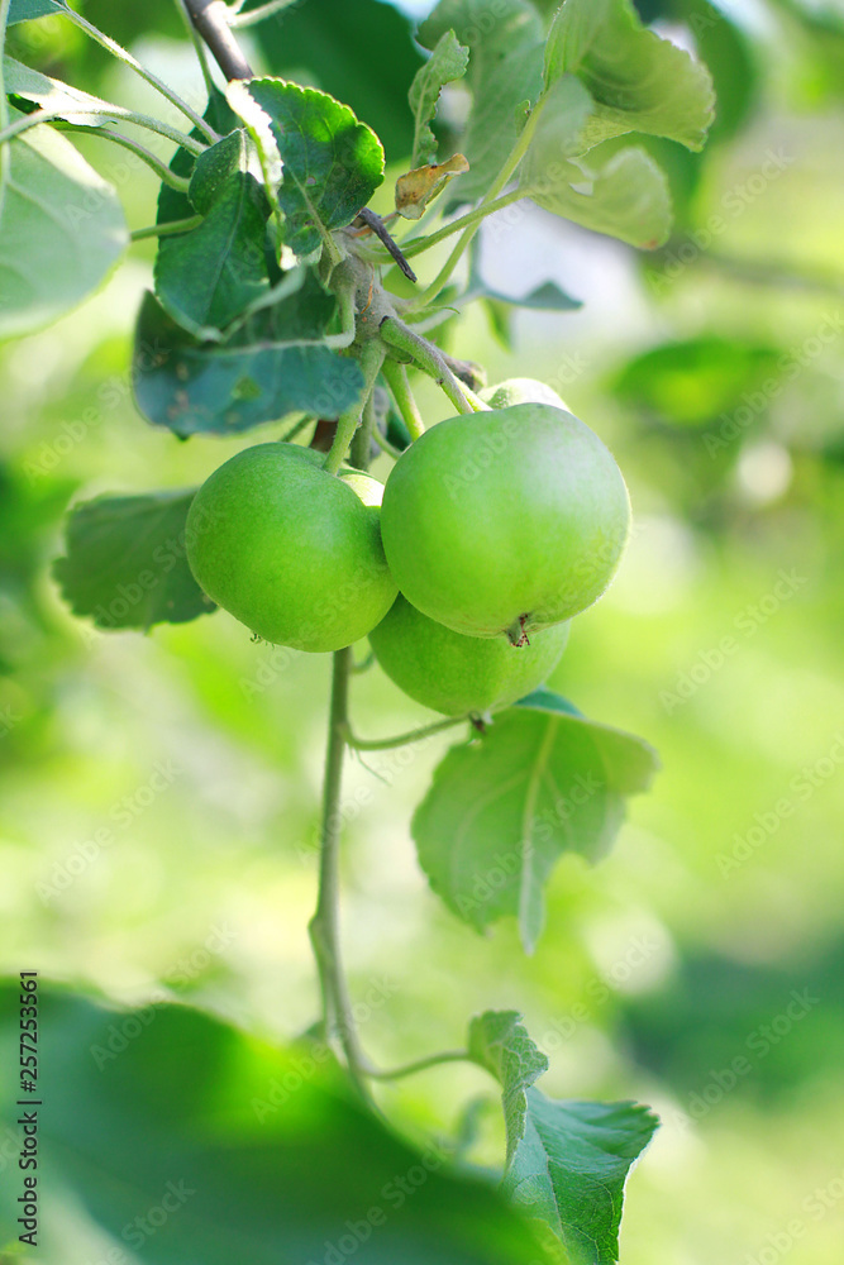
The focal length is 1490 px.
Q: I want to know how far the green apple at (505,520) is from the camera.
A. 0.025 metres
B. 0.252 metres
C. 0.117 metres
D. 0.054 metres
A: B.
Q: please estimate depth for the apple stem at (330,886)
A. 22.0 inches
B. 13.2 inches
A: B.
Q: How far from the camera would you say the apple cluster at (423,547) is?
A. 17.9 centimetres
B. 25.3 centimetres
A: B.
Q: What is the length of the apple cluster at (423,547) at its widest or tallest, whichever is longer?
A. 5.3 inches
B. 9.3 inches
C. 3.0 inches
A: C.
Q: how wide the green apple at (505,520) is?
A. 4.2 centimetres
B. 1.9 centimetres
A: A.
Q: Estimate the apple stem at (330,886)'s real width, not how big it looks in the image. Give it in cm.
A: 0.4 centimetres
